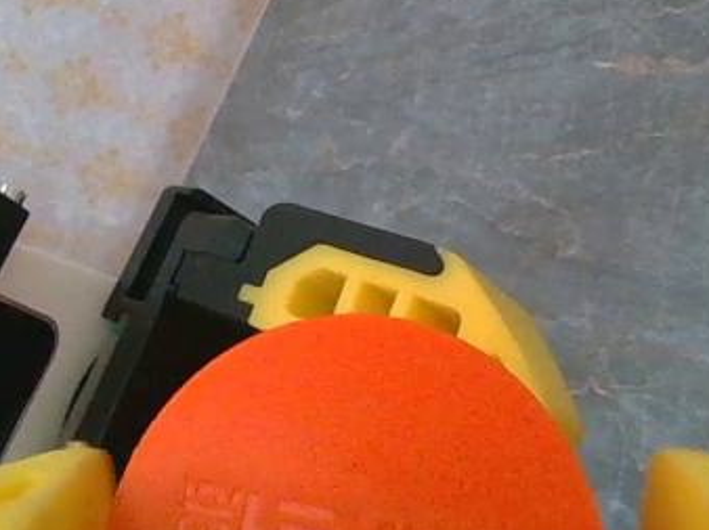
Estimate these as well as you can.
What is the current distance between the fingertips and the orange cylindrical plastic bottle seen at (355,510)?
About 1.4 centimetres from the orange cylindrical plastic bottle seen at (355,510).

